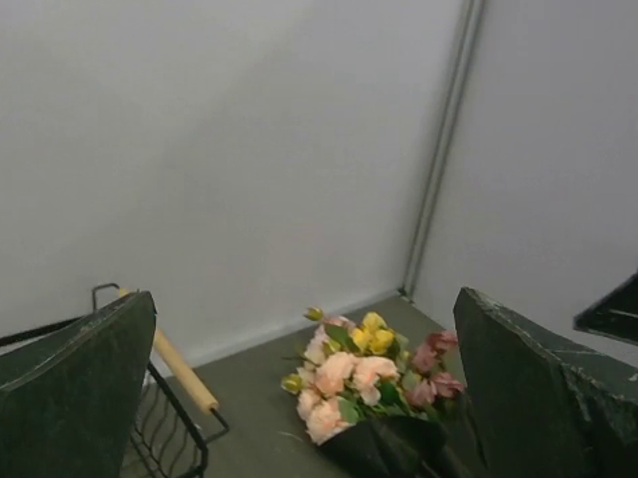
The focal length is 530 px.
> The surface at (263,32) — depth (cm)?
The depth is 73.7 centimetres.
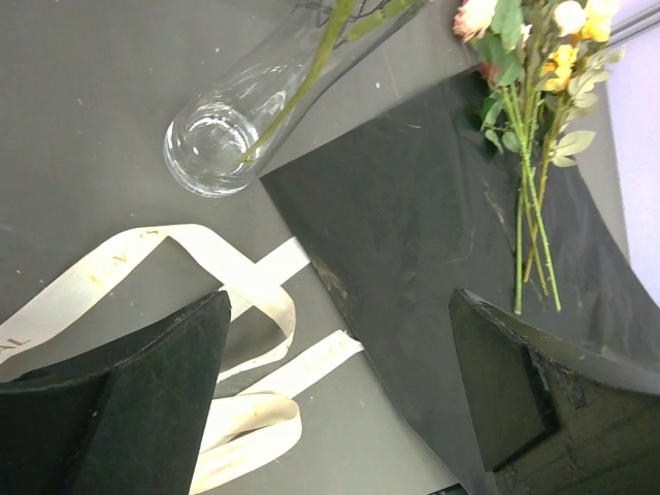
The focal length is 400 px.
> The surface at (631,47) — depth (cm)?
The depth is 80.3 centimetres.
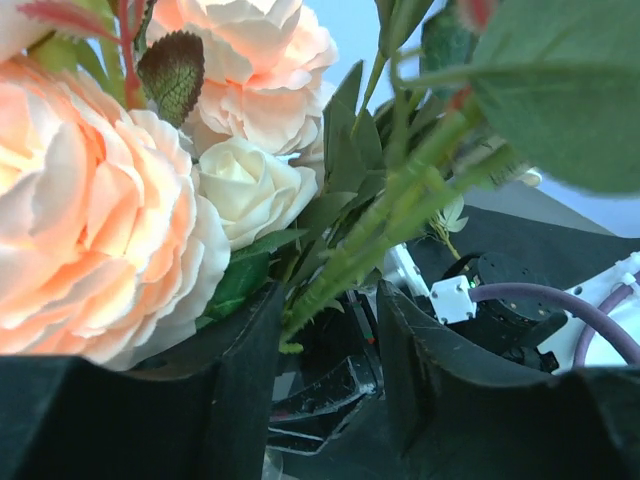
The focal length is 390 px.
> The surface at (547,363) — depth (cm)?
The depth is 28.3 centimetres.
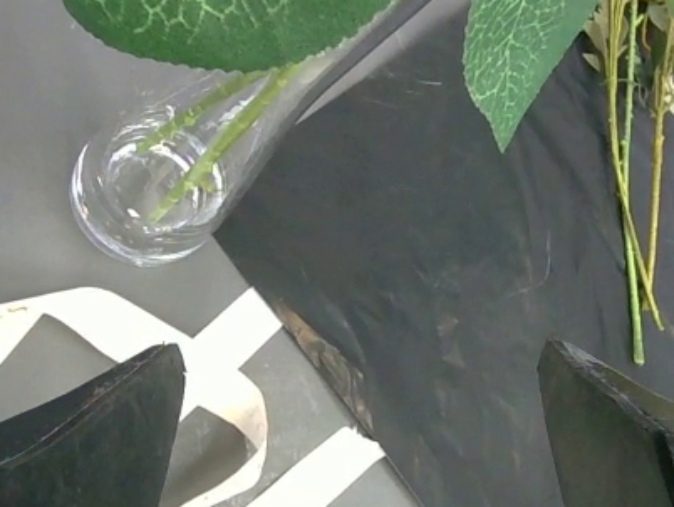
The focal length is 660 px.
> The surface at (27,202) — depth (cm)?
The depth is 28.8 centimetres.
